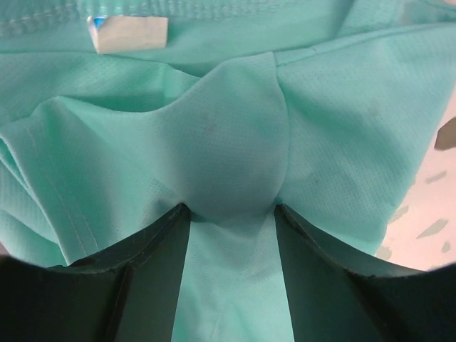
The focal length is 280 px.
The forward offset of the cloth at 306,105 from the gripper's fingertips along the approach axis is 21 mm.
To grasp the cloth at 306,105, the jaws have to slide right.
